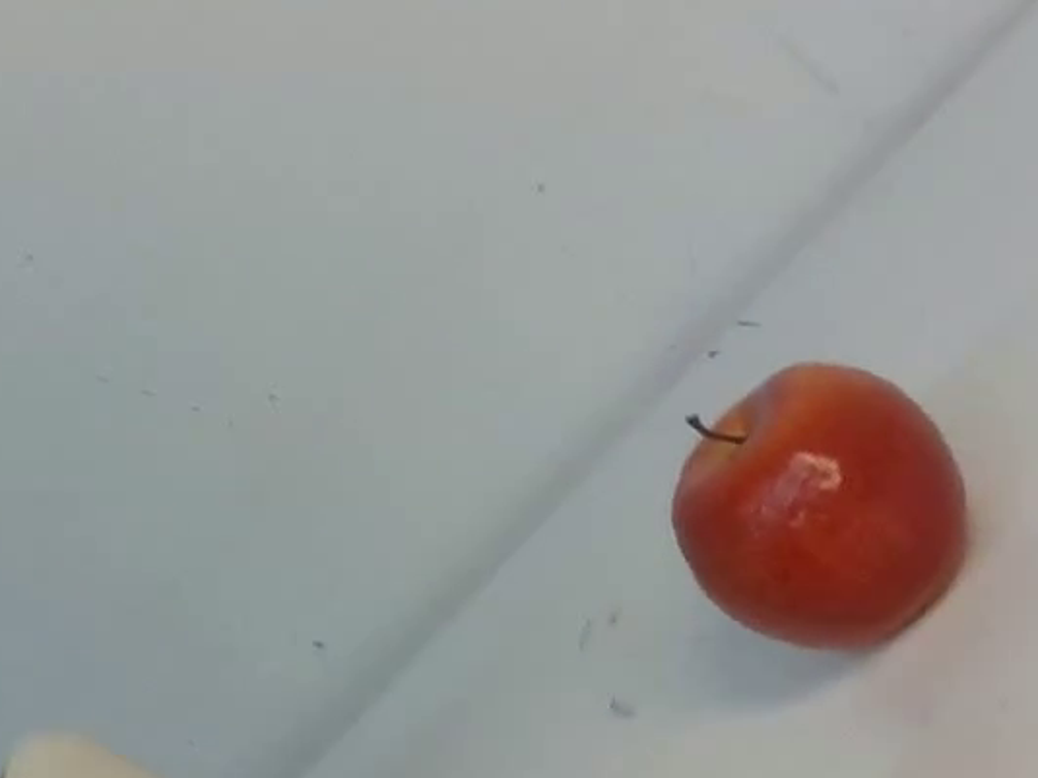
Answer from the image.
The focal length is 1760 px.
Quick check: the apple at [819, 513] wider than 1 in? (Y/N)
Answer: Y
